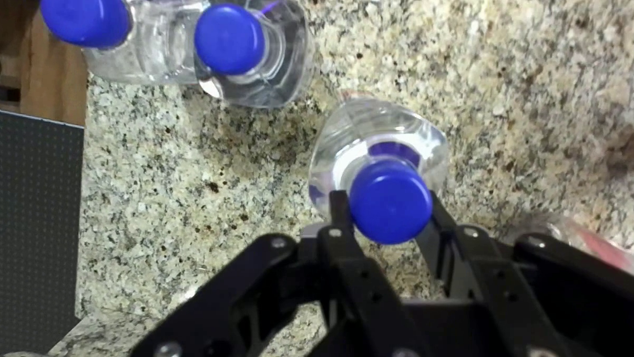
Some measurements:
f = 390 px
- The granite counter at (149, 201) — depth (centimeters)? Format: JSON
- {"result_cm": 38.0}
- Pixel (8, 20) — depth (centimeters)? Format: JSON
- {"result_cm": 117.3}
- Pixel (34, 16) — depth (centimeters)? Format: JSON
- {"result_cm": 116.6}
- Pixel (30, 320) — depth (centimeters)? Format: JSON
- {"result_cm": 141.1}
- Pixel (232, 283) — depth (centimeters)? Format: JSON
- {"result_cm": 10.0}
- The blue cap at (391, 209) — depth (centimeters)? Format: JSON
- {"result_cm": 13.9}
